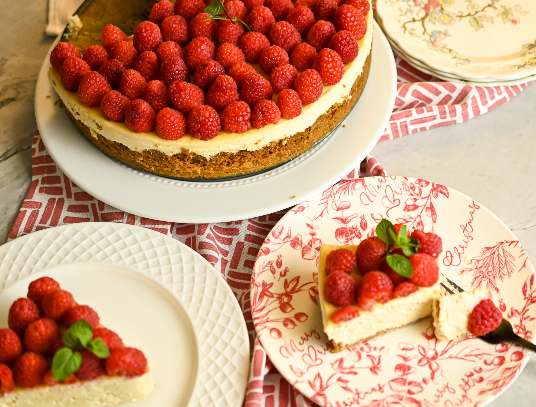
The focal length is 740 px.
A grasp on the mint leaf at (65, 363) requires a jaw opening of about 1.7 cm.
From the image, the width of the fresh red raspberry at (484, 318) is estimated at 2.1 cm.
In the real scene, the mint leaf at (65, 363) and the white textured plate at (228, 192) are separated by 19.6 cm, point to point.
Between the white textured plate at (228, 192) and the fresh red raspberry at (484, 318), the one that comes first in depth is the fresh red raspberry.
Along the camera's viewing axis, the mint leaf at (65, 363) is 47.0 cm out.
